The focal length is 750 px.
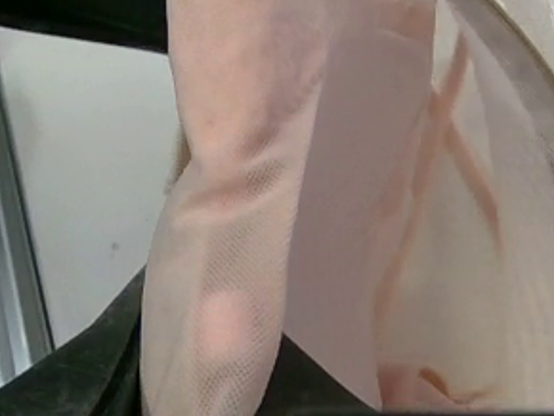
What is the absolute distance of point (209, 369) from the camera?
0.08 meters

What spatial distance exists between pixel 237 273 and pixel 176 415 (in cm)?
1.7

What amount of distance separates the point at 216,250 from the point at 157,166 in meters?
0.31

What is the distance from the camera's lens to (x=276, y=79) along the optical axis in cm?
10.2

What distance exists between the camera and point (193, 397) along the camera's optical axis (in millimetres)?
79

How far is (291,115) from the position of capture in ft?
0.33

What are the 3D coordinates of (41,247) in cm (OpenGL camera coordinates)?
(-12.9, -2.1, -40.2)

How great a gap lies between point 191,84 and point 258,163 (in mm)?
18

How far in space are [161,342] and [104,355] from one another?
1.1 centimetres

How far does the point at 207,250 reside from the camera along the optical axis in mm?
89

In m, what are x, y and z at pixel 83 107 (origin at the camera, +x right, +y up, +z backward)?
(-0.114, 0.059, -0.432)

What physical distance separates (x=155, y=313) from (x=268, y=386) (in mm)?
17

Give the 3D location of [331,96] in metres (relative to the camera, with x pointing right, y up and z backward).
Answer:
(0.008, 0.017, -0.113)

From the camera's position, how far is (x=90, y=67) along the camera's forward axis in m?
0.44

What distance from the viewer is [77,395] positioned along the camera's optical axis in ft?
0.27

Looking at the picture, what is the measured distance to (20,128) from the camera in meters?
0.45

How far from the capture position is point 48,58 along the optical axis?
46.5 cm
